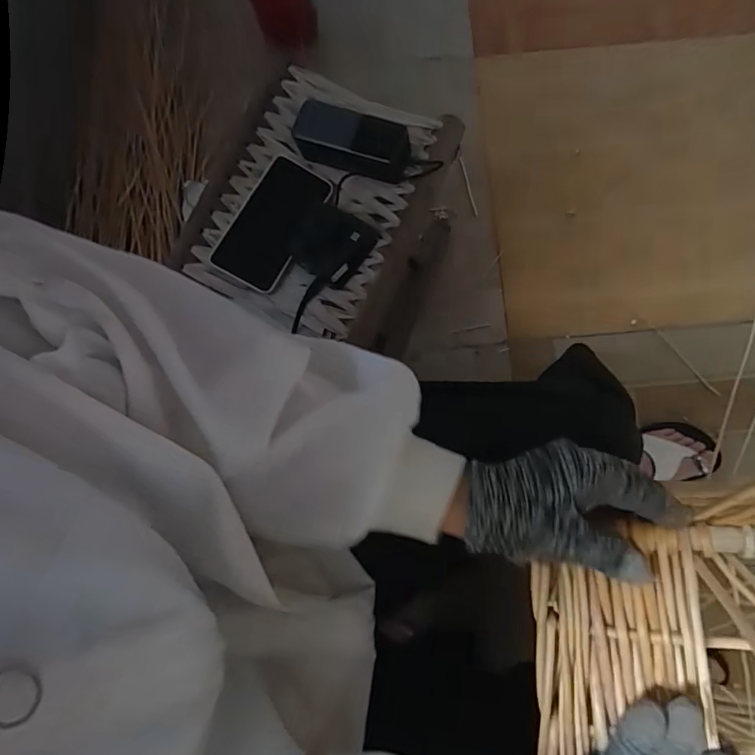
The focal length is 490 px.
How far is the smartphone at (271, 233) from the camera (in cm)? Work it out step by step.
Edges: (305, 167), (238, 281)
Real span across the line of sight: about 15.8 cm
Span in the image = sqrt((305 - 238)^2 + (281 - 167)^2) = 132 px
Distance = focal length * real span / span in the image = 490 * 15.8 / 132 = 58.7 cm
